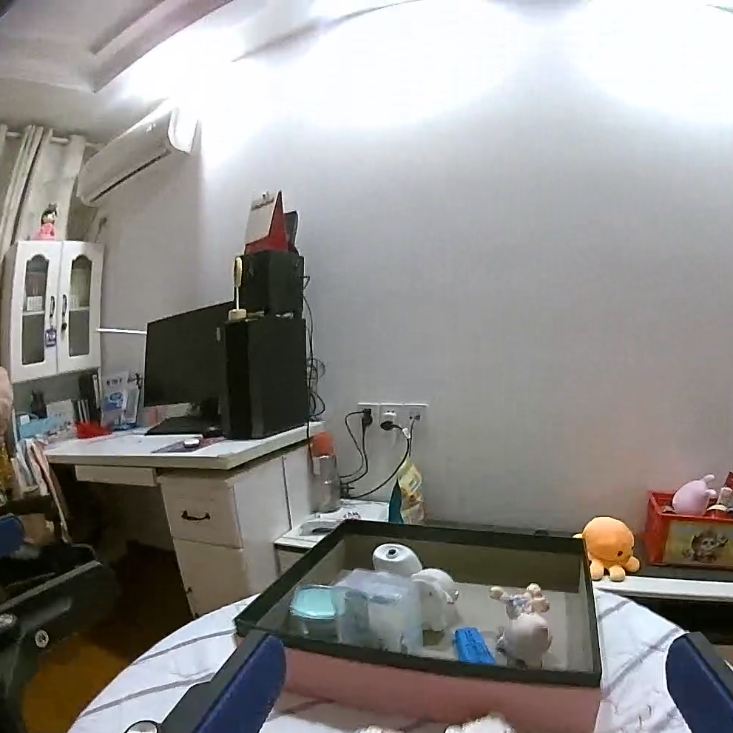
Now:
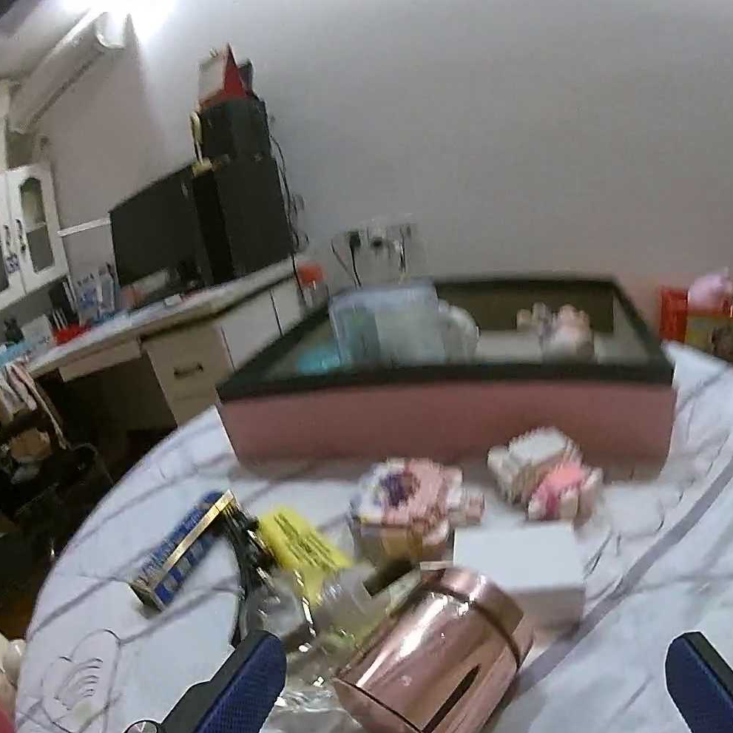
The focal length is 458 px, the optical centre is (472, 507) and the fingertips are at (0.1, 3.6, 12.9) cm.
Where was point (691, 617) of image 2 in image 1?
out of view
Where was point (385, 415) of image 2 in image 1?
[370, 681]
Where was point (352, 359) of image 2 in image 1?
[347, 636]
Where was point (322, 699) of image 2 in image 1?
out of view
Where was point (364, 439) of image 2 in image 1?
[352, 694]
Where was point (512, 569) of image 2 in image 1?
out of view
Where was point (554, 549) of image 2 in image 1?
out of view
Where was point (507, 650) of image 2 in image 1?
out of view
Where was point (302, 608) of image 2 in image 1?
out of view
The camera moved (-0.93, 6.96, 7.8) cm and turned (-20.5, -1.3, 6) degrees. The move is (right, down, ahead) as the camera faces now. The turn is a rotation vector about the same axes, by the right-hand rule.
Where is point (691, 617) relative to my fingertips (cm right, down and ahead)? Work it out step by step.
Match in image 1: out of view, so can't triangulate
Estimated depth ≈ 16.1 cm
Right of the camera ≈ 8.6 cm
Down from the camera ≈ 4.3 cm
Offset = (right, down, depth) - fingertips = (8.6, 4.3, 16.1) - (0.1, 3.6, 12.9) = (8.5, 0.7, 3.2) cm
Would the fingertips close on that exact spot? no
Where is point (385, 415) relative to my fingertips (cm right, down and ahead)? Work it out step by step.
Match in image 1: (370, 681)
Lens distortion: too large to triangulate
Estimated depth ≈ 25.2 cm
Right of the camera ≈ -4.9 cm
Down from the camera ≈ -5.2 cm
Offset = (right, down, depth) - fingertips = (-4.9, -5.2, 25.2) - (0.1, 3.6, 12.9) = (-5.0, -8.8, 12.3) cm
Would the fingertips close on that exact spot? no
